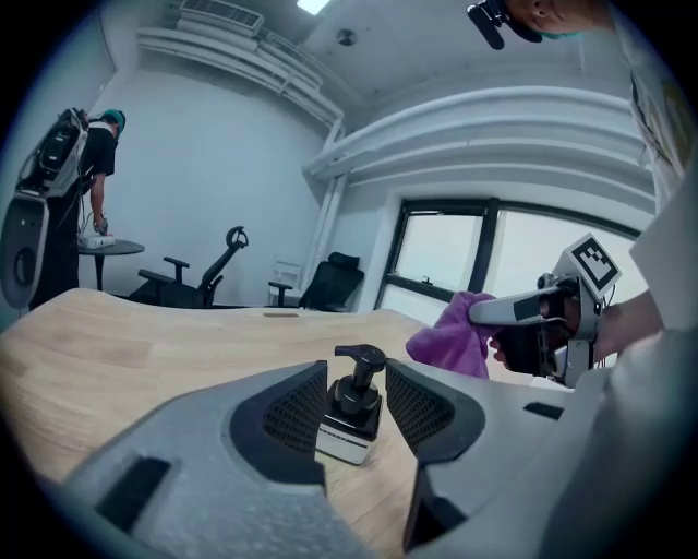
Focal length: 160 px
[INFO] camera-to-pixel (x=274, y=150) distance (m): 1.54
[INFO] depth reading for pixel (x=467, y=287) (m): 1.23
[INFO] pixel (x=324, y=285) depth (from camera) (m): 1.58
[INFO] pixel (x=232, y=275) / pixel (x=477, y=328) distance (m): 2.12
